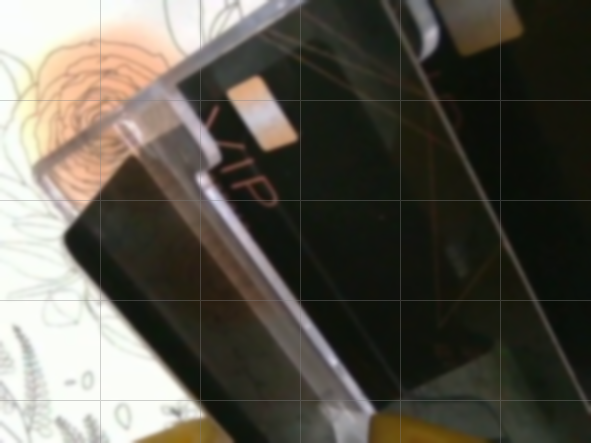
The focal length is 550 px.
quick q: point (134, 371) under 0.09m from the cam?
No

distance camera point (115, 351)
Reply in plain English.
Around 0.13m.

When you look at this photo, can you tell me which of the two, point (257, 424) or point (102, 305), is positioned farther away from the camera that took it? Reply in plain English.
Point (102, 305) is farther.

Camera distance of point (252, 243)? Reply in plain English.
It's 0.08m away.

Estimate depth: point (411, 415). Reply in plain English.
Approximately 0.09m.

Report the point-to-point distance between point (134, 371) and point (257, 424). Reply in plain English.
I get 0.06m.

